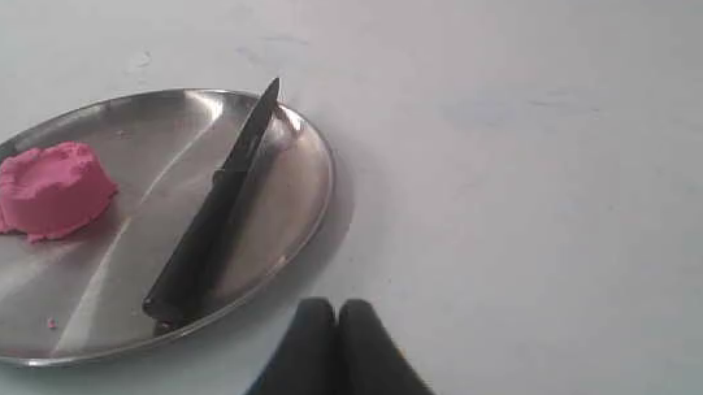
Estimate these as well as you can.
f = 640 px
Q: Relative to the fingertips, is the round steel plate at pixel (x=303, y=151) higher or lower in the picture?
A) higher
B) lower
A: A
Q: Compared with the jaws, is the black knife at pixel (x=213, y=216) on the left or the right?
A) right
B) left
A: B
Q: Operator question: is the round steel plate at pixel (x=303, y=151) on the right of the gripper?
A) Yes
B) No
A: B
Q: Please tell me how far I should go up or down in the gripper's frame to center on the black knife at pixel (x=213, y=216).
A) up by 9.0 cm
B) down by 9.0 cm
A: B
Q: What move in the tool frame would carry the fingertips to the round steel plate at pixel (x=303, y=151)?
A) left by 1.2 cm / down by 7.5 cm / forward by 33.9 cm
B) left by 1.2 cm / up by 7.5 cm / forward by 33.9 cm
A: A
